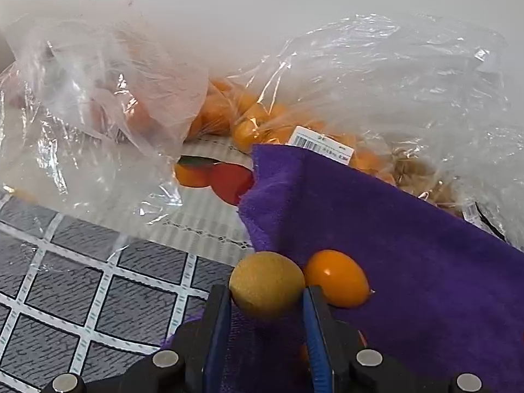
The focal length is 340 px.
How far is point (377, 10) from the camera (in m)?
0.298
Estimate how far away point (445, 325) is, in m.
0.208
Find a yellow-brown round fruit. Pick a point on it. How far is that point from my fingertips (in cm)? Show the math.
Where the fingertips would meet: at (265, 296), depth ≈ 13.1 cm
Yellow-brown round fruit: at (266, 282), depth ≈ 11.4 cm
Forward = object depth - fingertip depth = 11.4 - 13.1 = -1.7 cm
Right of the fingertips ≈ 0.0 cm
Down from the fingertips ≈ -0.9 cm
Total distance = sqrt(forward^2 + right^2 + down^2) = sqrt((-1.7)^2 + 0.0^2 + (-0.9)^2) = 1.9 cm
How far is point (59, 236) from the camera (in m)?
0.164
